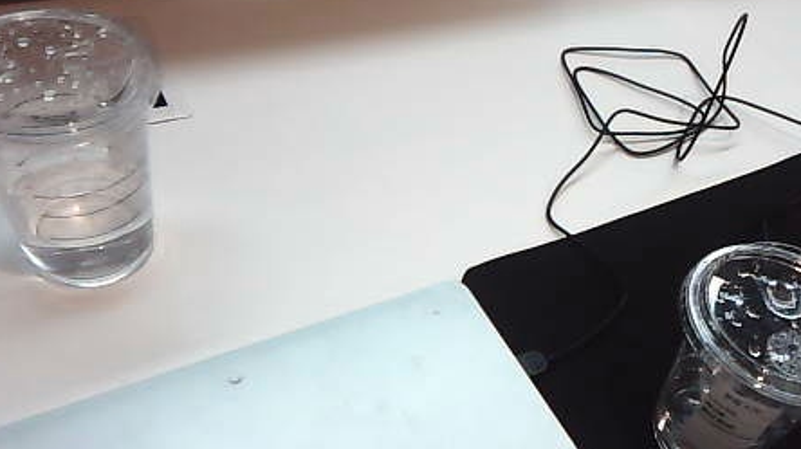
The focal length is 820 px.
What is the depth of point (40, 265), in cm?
44.3
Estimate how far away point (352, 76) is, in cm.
62.0
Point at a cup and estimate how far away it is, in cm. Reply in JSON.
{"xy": [47, 91], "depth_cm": 37.2}
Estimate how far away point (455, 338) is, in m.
0.46
